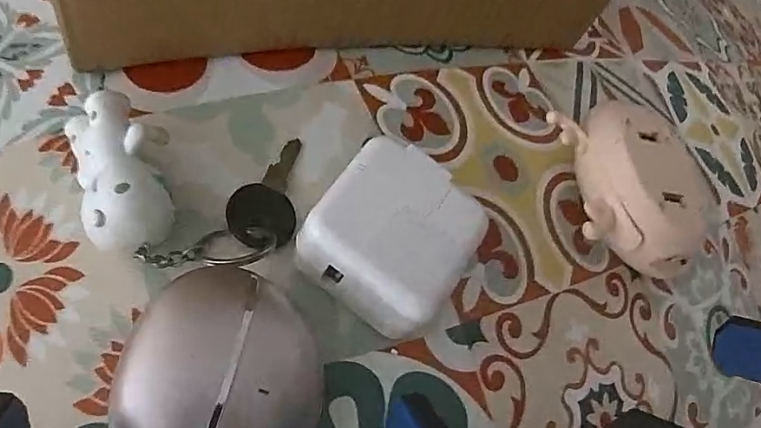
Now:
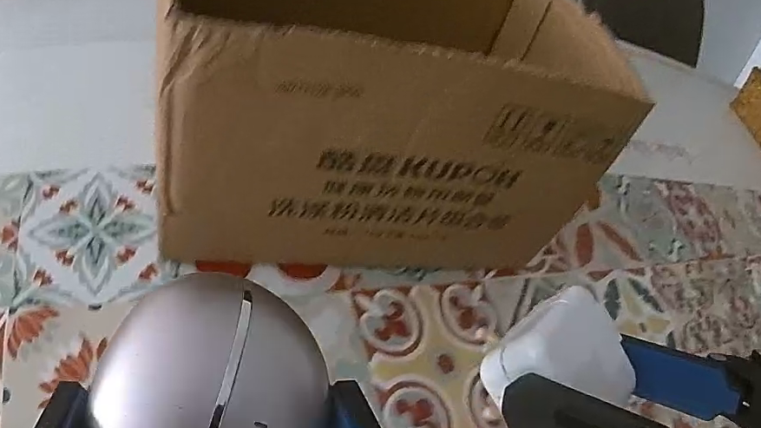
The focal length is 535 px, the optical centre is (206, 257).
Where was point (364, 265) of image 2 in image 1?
[368, 44]
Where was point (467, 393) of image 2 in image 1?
[542, 209]
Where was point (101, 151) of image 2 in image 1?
out of view
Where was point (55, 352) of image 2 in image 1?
out of view
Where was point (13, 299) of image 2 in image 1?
out of view
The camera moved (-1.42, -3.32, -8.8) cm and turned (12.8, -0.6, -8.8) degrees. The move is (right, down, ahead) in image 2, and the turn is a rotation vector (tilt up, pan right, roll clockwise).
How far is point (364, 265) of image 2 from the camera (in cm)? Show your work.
Match in image 1: (368, 44)
Lens distortion: too large to triangulate
Estimated depth ≈ 29.2 cm
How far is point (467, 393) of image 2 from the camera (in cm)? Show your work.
Match in image 1: (542, 209)
Lens distortion: too large to triangulate
Estimated depth ≈ 25.3 cm
